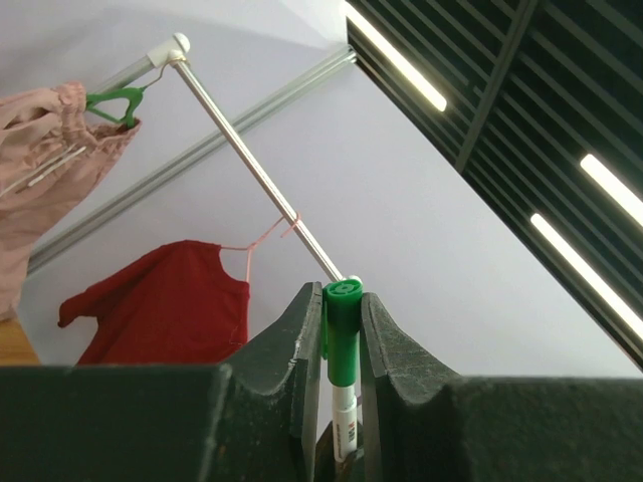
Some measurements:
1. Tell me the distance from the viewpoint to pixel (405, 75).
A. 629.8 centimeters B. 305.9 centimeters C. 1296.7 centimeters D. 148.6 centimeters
B
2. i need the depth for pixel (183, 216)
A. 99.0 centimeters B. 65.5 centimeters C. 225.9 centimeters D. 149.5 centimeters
A
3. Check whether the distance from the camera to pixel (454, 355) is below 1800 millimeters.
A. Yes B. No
A
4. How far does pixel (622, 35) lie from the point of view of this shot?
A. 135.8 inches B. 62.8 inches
B
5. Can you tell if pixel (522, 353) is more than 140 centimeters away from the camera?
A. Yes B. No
B
